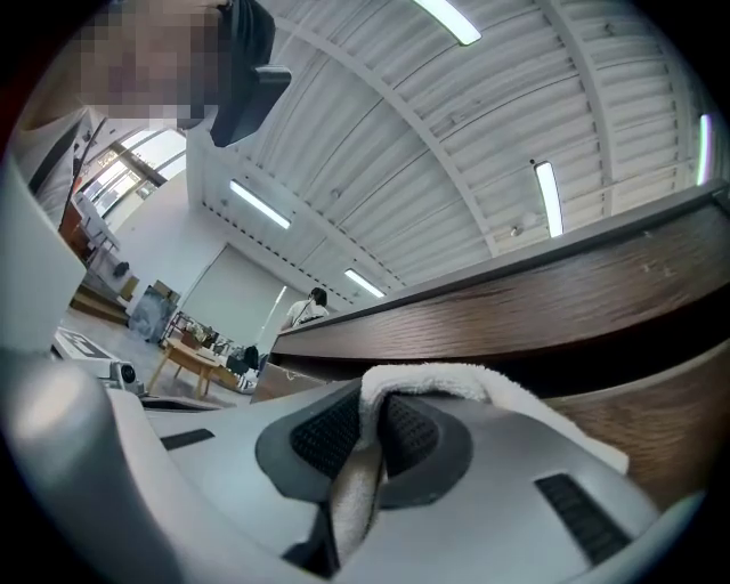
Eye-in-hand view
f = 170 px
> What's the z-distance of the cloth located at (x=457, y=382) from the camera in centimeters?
9 cm.
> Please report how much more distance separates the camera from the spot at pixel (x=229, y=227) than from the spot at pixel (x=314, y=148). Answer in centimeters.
159 cm.
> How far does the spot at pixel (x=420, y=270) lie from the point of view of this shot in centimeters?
332 cm.
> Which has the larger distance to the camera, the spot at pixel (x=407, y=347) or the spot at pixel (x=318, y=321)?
The spot at pixel (x=318, y=321).
